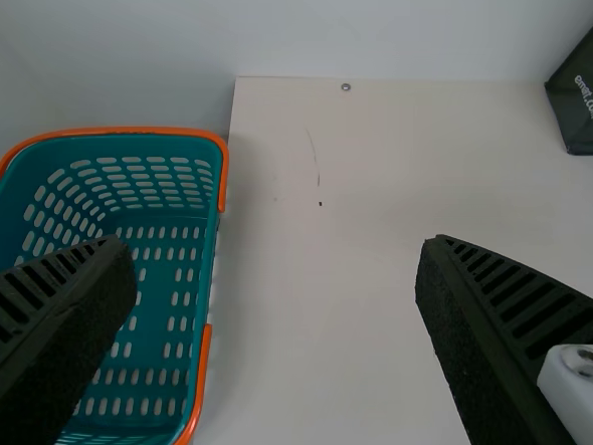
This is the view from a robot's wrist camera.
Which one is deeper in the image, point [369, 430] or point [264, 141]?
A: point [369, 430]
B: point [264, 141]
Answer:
B: point [264, 141]
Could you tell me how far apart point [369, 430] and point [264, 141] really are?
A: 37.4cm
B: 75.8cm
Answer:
A: 37.4cm
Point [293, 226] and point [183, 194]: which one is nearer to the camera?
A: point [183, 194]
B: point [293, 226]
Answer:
B: point [293, 226]
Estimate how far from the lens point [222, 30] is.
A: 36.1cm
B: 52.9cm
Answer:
B: 52.9cm
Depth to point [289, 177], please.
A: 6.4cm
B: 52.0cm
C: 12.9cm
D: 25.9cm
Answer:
B: 52.0cm
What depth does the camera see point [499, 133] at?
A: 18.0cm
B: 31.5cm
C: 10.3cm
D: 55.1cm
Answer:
D: 55.1cm
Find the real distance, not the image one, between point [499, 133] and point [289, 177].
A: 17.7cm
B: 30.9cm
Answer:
B: 30.9cm
